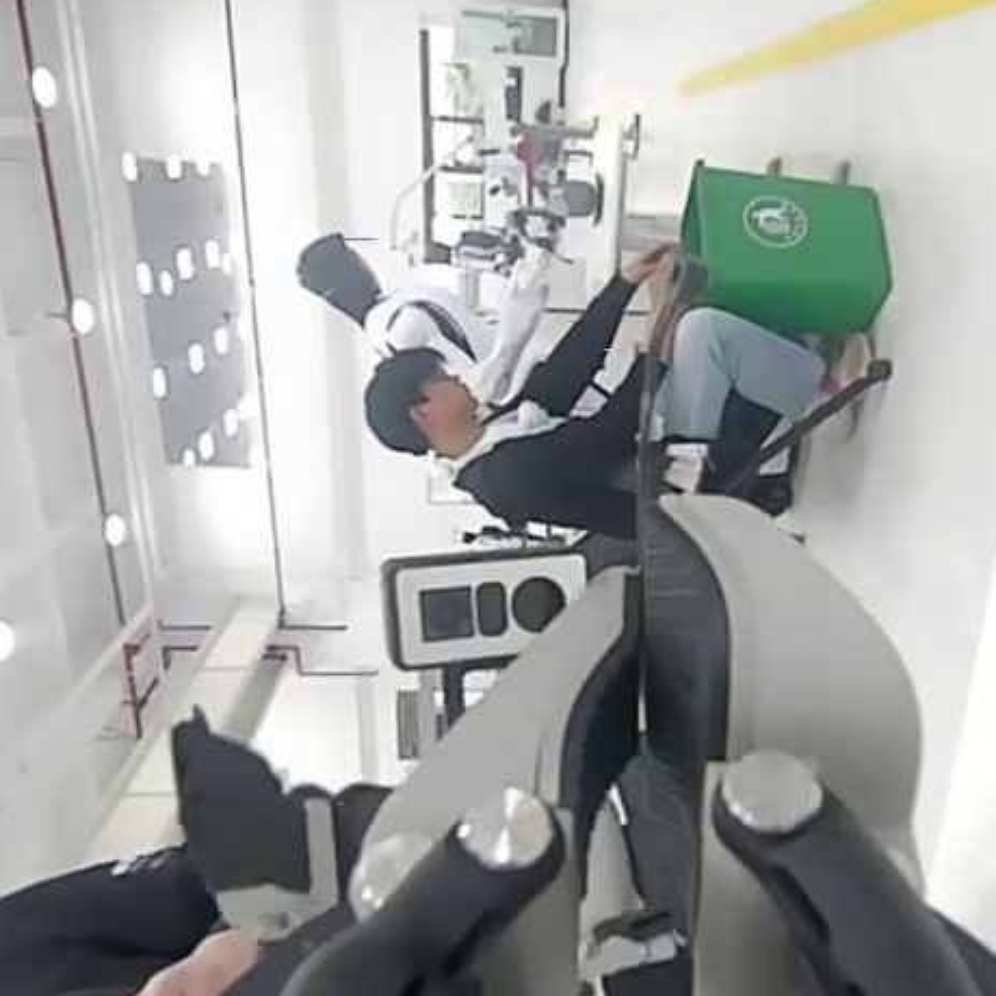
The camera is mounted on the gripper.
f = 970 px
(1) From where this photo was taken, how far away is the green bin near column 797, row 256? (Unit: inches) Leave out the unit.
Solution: 88
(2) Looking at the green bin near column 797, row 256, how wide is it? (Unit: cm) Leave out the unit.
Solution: 49
